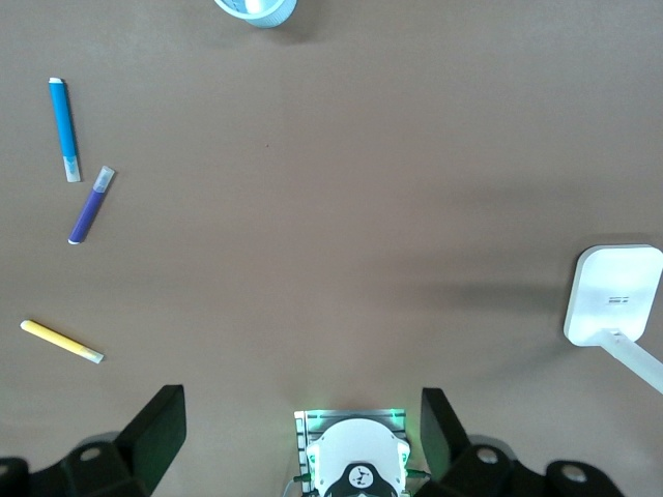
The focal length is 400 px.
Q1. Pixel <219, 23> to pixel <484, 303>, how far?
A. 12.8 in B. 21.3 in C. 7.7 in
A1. B. 21.3 in

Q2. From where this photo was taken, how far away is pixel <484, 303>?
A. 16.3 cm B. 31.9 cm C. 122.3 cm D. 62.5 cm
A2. D. 62.5 cm

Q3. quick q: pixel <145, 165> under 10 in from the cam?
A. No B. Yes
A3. A. No

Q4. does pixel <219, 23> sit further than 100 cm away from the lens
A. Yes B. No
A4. B. No

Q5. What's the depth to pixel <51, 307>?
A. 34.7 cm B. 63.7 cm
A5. B. 63.7 cm

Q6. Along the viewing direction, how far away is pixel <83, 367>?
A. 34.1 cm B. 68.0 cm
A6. B. 68.0 cm

